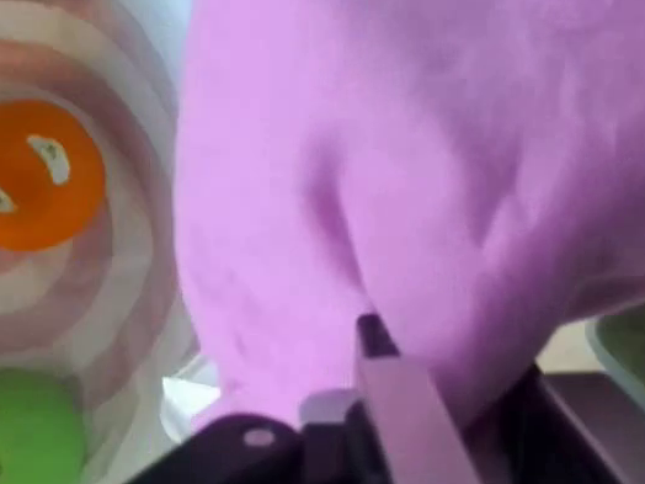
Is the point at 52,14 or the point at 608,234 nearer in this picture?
the point at 608,234

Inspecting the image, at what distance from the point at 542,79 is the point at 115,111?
1.193 feet

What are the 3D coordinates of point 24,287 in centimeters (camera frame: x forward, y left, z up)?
(47.6, 16.0, -2.4)

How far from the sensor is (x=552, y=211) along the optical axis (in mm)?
127

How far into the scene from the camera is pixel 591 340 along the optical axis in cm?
37.0

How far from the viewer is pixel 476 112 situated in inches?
5.23

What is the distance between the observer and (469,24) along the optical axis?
13.7 centimetres

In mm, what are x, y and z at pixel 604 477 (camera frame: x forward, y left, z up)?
(115, -35, -30)

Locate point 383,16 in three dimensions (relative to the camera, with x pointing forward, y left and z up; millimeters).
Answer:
(139, -9, 34)

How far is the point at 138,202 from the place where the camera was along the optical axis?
477mm

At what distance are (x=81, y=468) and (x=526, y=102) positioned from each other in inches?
15.90

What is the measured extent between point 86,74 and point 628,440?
39.0cm

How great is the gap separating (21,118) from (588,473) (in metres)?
0.397

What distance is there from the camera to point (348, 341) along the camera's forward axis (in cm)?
14.7

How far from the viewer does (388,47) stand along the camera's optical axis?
13.8 cm

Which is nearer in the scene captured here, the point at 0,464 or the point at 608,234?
the point at 608,234

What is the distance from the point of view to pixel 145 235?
48.0cm

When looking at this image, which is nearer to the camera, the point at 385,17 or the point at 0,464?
the point at 385,17

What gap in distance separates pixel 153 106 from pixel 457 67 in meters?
0.346

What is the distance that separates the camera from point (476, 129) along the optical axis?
5.20 inches

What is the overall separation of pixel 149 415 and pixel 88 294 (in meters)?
0.074
